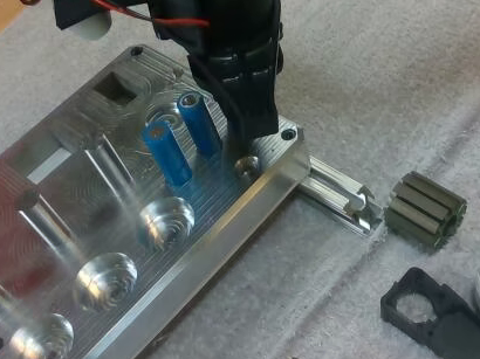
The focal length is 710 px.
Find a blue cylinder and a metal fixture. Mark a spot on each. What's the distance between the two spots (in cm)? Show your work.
Blue cylinder: pixel (193, 110), depth: about 44.3 cm
Metal fixture: pixel (424, 212), depth: about 44.8 cm
Offset in the image plane: about 15.8 cm
Depth offset = 44.8 - 44.3 = 0.5 cm
Total distance = sqrt(offset in the image plane^2 + depth offset^2) = sqrt(15.8^2 + 0.5^2) = 15.8 cm
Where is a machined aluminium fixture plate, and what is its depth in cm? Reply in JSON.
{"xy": [91, 253], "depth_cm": 44.7}
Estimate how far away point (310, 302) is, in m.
0.459
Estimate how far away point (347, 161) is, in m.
0.517
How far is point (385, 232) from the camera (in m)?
0.477
